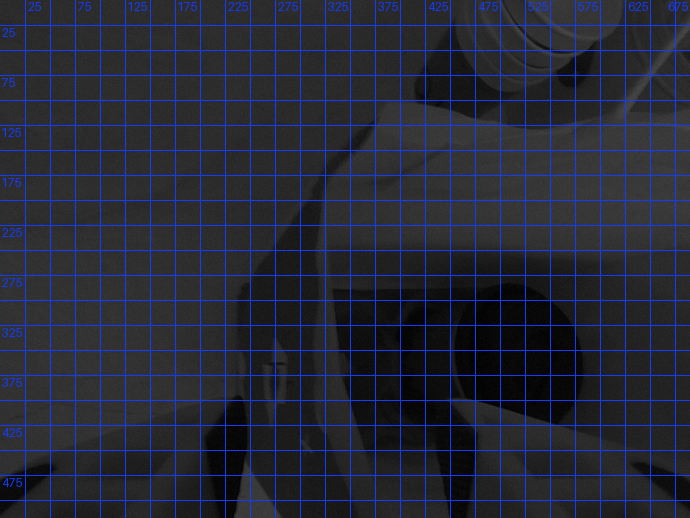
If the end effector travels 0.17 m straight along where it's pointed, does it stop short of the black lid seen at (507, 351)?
No
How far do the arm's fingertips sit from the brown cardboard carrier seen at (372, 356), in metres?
0.201 m from the fingertips.
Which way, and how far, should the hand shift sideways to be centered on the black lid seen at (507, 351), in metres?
Best guess: 0.091 m right.
